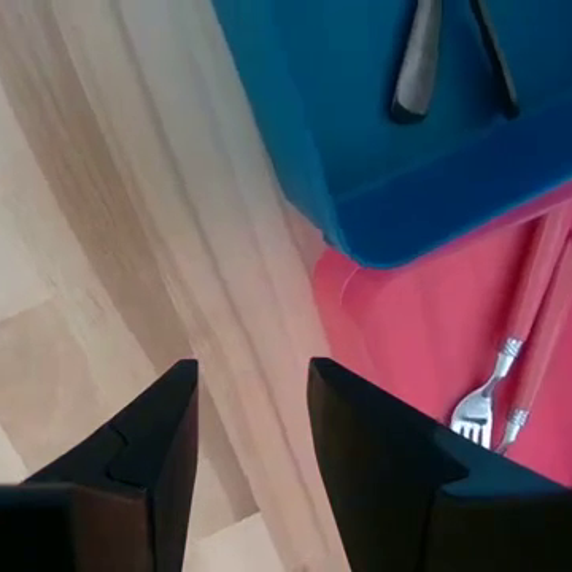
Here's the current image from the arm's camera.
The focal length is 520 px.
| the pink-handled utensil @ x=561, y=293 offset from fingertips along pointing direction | 154 mm |
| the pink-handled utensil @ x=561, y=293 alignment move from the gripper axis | 171 mm to the right, 40 mm down |
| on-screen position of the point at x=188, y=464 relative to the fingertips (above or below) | below |
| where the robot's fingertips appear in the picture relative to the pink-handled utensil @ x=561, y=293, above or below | below |
